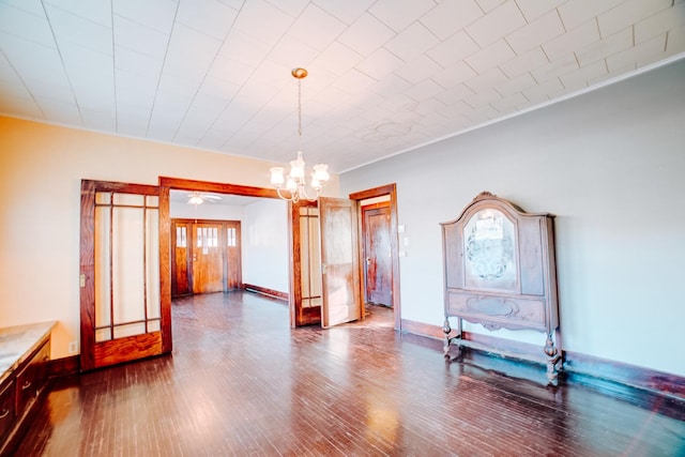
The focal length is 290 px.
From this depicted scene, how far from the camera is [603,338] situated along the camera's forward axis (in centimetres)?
298

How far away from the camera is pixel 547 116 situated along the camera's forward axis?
132 inches

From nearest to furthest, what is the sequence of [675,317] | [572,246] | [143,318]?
[675,317]
[572,246]
[143,318]

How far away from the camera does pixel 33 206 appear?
3.33 meters

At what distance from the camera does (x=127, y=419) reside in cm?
250

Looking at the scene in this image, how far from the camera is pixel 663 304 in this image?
268cm

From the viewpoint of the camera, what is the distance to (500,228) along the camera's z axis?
11.1 ft

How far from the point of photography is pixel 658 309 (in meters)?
2.70

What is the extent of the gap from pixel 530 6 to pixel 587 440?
3.05 metres

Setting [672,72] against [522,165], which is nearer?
[672,72]

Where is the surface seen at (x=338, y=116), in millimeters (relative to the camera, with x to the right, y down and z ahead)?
(-45, -1347, 3502)

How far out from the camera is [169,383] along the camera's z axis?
3135 mm

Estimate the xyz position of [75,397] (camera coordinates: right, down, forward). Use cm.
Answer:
(-263, 167, 288)

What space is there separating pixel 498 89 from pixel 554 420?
9.99ft

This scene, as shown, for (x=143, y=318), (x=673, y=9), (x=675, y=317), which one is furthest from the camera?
(x=143, y=318)

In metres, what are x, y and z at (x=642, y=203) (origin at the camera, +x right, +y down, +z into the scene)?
(2.87, -0.24, 2.79)

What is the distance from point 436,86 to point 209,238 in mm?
8519

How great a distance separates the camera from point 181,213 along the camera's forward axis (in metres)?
8.95

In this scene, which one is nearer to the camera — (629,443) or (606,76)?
(629,443)

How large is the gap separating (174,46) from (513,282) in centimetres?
390

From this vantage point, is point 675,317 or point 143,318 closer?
point 675,317

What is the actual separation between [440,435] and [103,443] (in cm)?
252

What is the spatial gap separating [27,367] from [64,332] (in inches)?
40.9
